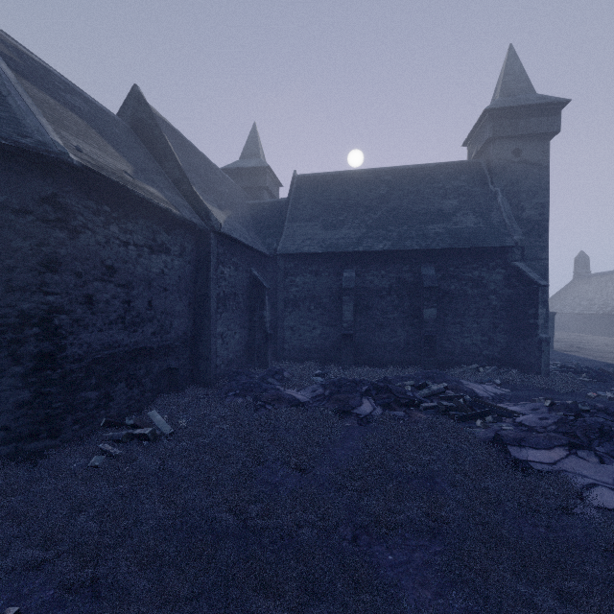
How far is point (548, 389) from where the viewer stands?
1377 centimetres

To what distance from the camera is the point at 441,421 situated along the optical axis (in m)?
8.85

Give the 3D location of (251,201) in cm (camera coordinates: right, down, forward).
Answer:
(-422, -803, 2347)

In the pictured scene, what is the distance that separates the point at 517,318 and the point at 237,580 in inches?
670

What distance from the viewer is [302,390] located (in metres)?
12.5

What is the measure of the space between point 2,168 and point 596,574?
1255 centimetres

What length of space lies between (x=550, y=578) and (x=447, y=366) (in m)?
14.0

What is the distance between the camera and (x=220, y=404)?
34.4 ft

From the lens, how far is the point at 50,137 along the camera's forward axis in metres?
7.08

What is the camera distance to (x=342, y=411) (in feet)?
34.0

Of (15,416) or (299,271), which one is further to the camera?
(299,271)

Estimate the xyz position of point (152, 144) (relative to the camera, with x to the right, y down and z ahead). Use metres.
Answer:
(-6.87, -7.21, 13.62)

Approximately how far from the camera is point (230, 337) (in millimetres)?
14758

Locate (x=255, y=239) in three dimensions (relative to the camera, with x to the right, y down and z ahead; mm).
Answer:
(-3150, -4152, 18844)

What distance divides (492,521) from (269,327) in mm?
13505

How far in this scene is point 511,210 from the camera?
1839cm

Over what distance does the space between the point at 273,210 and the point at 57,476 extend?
19339 millimetres

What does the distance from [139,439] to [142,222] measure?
6566mm

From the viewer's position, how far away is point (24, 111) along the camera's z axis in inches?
281

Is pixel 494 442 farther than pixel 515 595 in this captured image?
Yes

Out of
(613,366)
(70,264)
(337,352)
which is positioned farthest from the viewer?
(613,366)

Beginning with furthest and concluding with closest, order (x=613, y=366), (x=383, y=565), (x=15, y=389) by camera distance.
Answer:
1. (x=613, y=366)
2. (x=15, y=389)
3. (x=383, y=565)

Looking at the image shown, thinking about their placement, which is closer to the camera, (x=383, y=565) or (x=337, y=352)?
(x=383, y=565)
